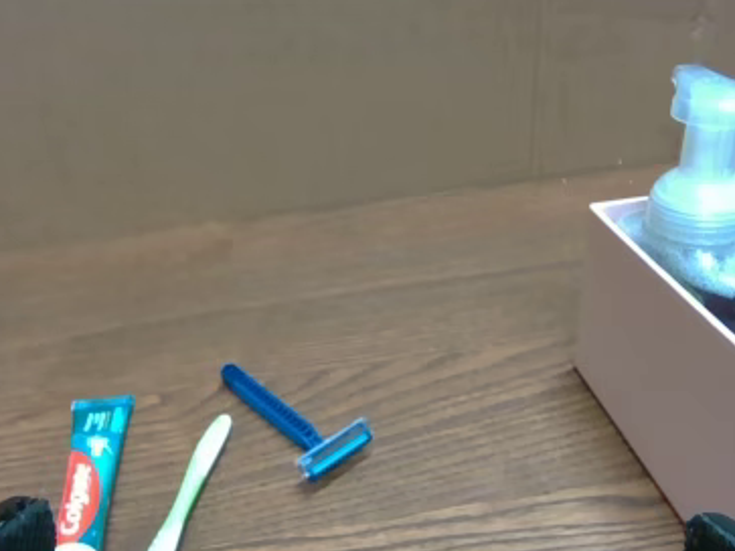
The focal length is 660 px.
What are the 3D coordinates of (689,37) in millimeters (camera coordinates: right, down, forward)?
(283, -208, 584)

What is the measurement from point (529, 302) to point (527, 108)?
22.6cm

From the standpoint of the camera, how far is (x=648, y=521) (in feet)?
0.93

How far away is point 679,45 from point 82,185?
0.54 meters

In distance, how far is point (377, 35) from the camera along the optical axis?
1.802 feet

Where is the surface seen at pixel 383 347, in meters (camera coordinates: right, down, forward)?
(0.010, 0.046, 0.418)

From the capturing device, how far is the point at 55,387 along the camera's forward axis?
1.350 ft

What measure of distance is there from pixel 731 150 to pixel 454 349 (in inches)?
7.68

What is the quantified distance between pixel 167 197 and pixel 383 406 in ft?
1.07

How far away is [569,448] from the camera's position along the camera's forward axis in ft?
1.08

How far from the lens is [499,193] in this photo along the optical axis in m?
0.61

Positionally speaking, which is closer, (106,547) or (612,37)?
(106,547)

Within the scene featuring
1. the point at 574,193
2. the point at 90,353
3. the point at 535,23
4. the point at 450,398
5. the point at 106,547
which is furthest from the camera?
the point at 574,193

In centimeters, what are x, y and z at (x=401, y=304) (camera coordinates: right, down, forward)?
(2.4, 2.1, 46.0)

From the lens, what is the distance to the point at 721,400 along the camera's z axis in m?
0.24

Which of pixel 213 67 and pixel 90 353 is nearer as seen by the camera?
pixel 90 353

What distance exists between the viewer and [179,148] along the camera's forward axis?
1.876 feet

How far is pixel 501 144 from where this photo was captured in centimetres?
61.0

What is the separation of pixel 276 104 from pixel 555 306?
29.0cm

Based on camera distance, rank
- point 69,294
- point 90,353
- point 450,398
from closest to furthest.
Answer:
point 450,398 → point 90,353 → point 69,294

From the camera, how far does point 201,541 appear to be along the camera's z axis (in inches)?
11.68

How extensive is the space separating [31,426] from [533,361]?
299 mm

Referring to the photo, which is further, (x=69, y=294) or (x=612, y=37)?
(x=612, y=37)
